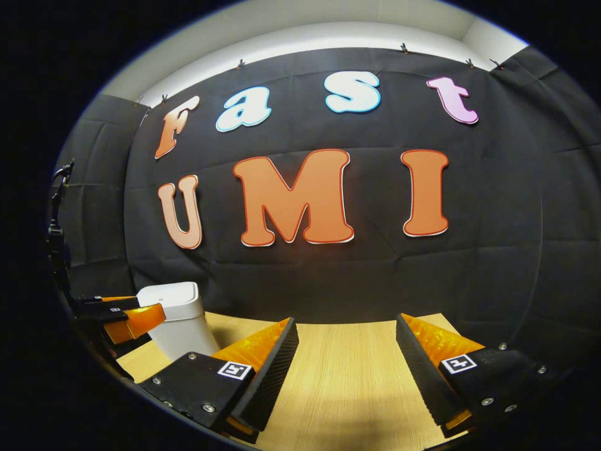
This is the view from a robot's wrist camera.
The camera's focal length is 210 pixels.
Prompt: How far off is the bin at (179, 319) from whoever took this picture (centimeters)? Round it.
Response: ~32 cm

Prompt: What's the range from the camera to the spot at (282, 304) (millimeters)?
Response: ~583 mm

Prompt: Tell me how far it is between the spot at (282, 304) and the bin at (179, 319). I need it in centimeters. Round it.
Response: ~34 cm

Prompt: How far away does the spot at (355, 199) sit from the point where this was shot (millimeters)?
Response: ~487 mm

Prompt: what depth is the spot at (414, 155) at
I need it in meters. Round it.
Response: ~0.44 m

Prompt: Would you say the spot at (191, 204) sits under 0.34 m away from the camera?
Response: No

